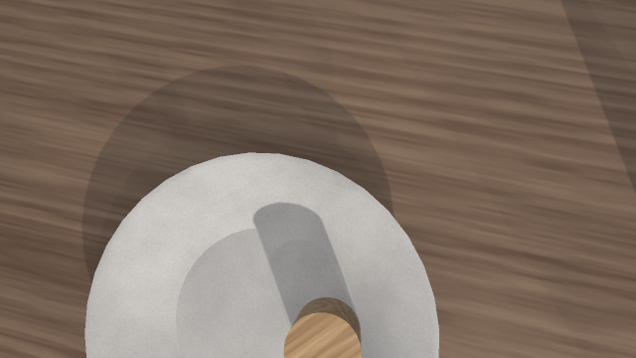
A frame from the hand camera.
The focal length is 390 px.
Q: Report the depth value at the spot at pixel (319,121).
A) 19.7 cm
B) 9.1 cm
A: A)
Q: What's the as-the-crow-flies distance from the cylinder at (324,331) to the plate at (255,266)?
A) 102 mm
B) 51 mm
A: B)
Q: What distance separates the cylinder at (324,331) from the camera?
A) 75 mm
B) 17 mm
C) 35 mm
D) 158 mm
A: D)
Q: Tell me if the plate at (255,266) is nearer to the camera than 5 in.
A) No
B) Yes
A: A)
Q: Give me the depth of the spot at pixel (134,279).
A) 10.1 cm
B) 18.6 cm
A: B)
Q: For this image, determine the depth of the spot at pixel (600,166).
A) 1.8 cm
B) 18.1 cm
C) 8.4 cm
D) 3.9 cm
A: B)
